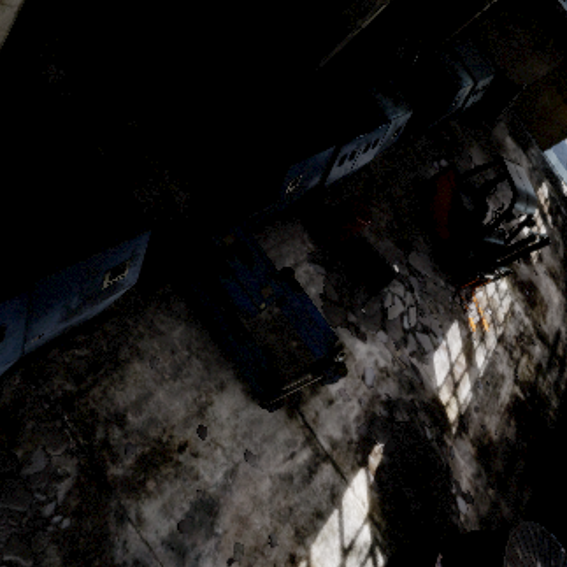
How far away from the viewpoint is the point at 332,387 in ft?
30.9

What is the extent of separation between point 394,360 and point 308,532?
3780 mm

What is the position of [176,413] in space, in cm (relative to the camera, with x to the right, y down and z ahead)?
(-135, 160, 741)

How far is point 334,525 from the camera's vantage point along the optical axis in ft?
27.3

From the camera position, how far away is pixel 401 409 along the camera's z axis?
32.8ft

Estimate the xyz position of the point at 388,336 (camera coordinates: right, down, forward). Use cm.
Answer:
(204, 96, 1095)

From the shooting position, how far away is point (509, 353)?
1384cm

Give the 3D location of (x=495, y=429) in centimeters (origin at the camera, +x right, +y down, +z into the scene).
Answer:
(447, 298, 1204)

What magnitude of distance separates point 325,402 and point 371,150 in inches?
192

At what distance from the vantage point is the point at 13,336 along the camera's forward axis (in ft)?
16.7

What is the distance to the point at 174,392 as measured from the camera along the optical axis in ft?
24.6

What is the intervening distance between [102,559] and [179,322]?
292 centimetres

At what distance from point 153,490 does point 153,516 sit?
0.89ft

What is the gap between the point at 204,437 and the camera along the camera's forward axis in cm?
752

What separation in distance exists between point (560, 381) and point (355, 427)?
8370mm

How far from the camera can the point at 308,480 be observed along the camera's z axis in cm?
834

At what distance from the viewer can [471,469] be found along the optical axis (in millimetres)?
10918

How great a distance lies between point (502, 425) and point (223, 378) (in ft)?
23.4
